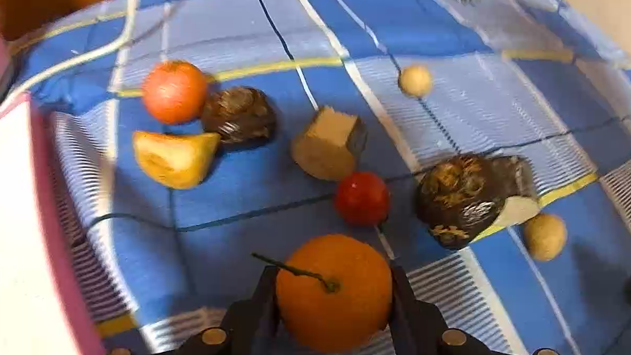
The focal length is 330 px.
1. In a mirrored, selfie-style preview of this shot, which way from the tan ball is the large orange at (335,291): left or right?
right
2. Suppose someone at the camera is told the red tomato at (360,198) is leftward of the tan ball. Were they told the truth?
yes
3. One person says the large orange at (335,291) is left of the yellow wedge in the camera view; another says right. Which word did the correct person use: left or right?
right
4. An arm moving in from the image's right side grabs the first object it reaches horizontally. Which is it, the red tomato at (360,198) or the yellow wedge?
the red tomato
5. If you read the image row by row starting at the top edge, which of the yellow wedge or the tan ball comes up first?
the yellow wedge
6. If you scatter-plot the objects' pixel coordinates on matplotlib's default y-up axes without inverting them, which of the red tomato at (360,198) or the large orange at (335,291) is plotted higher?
the large orange
